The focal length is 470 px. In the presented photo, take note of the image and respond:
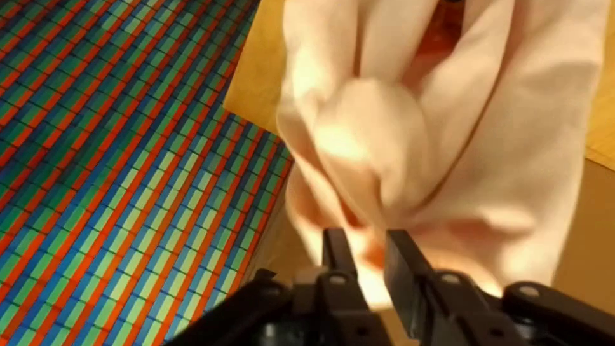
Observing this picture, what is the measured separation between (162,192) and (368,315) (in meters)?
0.781

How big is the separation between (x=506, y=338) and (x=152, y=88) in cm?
92.2

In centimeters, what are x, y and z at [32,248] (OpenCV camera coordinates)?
(-43.2, 11.8, 70.4)

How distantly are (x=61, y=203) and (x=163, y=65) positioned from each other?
0.360m

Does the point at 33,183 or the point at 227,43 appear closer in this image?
the point at 33,183

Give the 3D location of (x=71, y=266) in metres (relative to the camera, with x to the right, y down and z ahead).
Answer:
(-0.376, 0.148, 0.716)

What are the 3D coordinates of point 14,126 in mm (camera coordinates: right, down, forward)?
(-504, -81, 780)

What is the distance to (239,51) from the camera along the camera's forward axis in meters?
1.061

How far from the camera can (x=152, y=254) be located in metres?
0.776

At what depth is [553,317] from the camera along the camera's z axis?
0.112 m

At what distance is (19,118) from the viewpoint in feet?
2.588

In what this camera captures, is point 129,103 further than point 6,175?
Yes

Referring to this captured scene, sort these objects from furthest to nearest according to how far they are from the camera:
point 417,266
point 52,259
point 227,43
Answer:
point 227,43, point 52,259, point 417,266

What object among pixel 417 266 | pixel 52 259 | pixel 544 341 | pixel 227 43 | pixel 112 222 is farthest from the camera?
pixel 227 43

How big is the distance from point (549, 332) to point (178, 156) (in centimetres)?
82.8

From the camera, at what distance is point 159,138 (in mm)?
880

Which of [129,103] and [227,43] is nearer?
[129,103]

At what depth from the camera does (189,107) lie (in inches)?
37.00

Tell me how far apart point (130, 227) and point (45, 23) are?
0.449m

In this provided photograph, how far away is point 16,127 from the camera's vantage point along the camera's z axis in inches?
30.71

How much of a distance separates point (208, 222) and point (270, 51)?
0.397m

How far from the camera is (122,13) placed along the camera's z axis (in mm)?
977

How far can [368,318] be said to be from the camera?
102 mm
